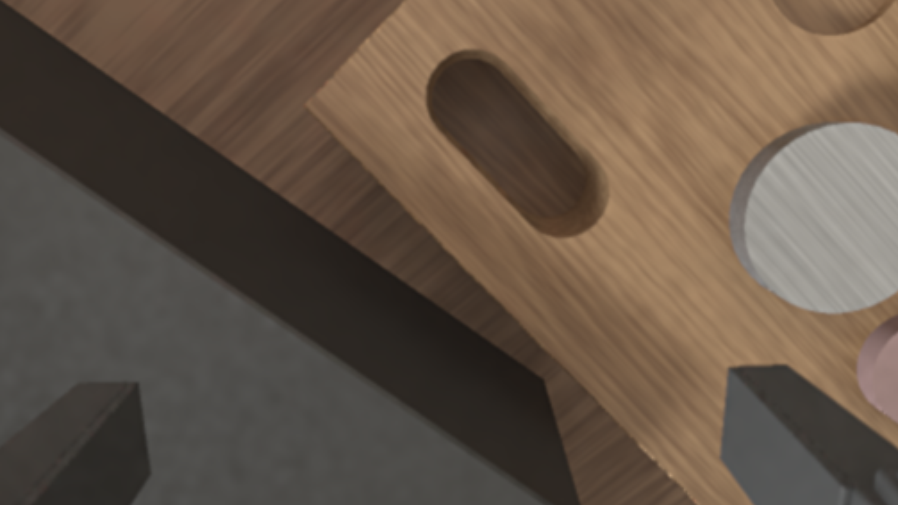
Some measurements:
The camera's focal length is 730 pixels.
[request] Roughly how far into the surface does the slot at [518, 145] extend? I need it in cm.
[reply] about 3 cm
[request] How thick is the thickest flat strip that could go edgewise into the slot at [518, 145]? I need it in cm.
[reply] about 2 cm
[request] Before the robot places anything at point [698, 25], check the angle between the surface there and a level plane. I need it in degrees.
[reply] about 0 deg
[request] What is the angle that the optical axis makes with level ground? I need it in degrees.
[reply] about 79 deg
